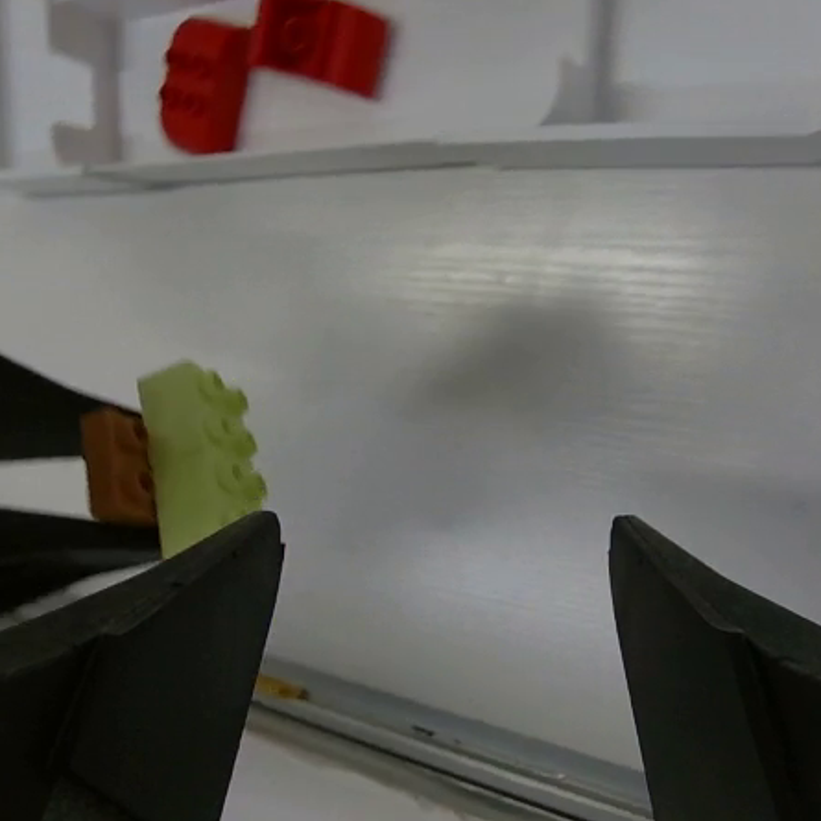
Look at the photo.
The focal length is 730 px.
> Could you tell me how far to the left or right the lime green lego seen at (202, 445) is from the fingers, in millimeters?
75 millimeters left, approximately.
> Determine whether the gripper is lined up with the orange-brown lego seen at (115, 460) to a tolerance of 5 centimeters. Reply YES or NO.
NO
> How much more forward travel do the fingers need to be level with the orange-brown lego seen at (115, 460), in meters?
Still 0.045 meters.
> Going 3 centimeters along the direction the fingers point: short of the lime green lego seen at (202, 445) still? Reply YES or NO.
YES
